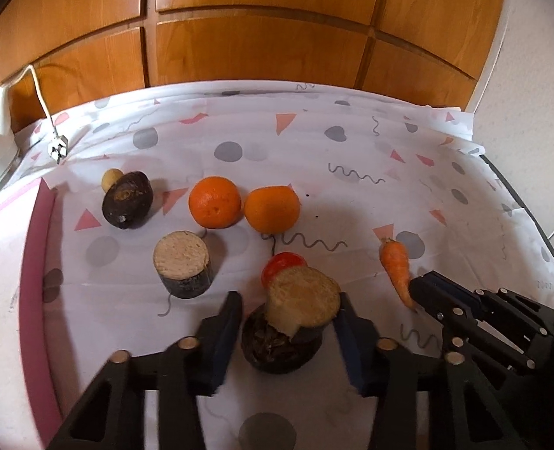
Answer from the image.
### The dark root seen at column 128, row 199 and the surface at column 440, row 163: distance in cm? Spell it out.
Forty-two centimetres

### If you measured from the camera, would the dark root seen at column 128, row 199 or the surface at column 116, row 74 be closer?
The dark root seen at column 128, row 199

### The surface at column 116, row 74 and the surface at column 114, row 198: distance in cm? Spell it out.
Thirty centimetres

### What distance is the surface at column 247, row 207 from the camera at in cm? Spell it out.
Seventeen centimetres

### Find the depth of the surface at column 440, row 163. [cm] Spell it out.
Thirty-one centimetres

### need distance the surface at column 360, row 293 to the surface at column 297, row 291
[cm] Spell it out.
Eight centimetres

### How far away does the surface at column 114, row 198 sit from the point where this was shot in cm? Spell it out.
Sixteen centimetres

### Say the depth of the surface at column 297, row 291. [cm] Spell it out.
Ten centimetres

